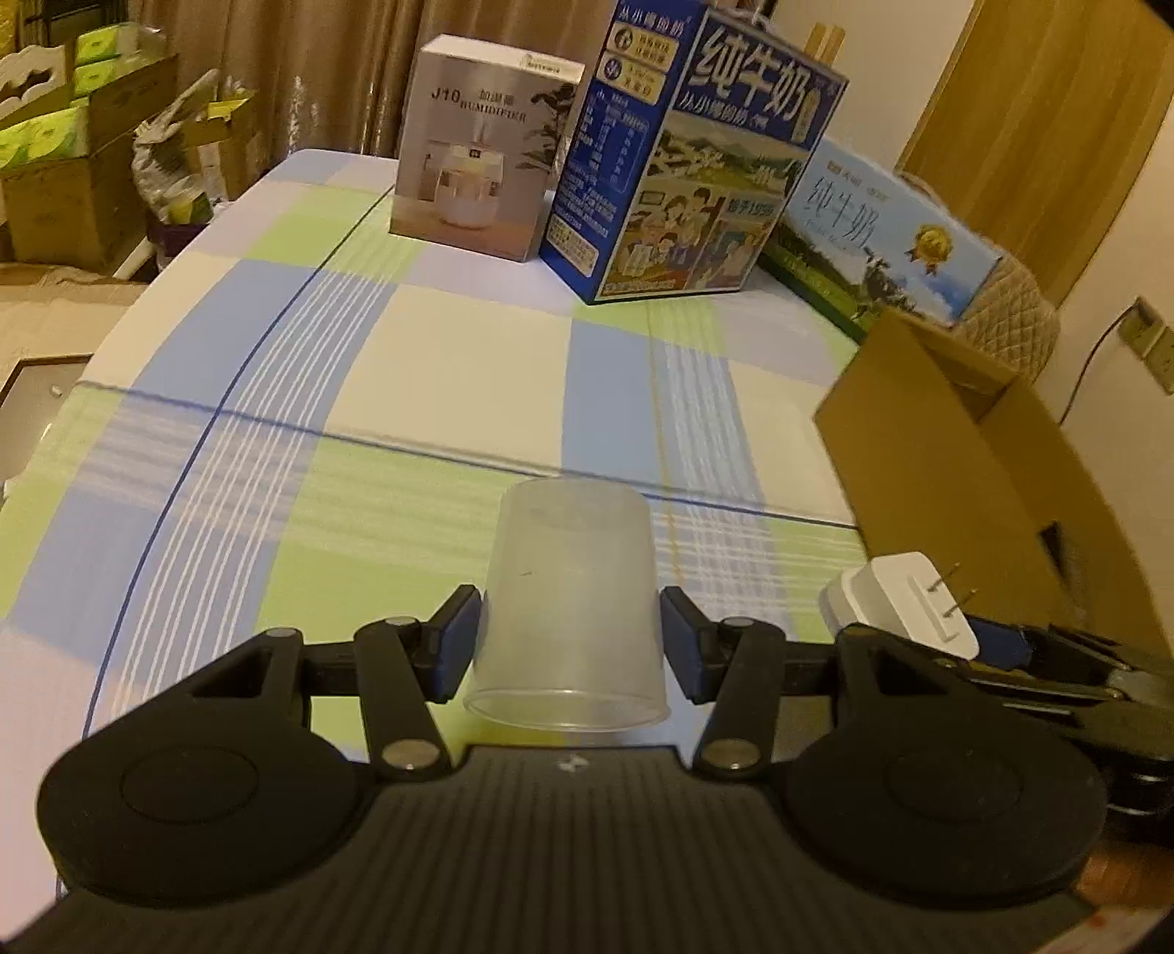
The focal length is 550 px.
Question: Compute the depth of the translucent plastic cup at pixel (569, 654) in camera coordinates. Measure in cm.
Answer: 11.9

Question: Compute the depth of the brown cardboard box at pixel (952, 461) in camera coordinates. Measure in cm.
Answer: 29.1

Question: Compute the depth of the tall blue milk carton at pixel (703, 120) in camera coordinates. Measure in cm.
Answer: 35.7

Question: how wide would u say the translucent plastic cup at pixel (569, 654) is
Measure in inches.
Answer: 1.7

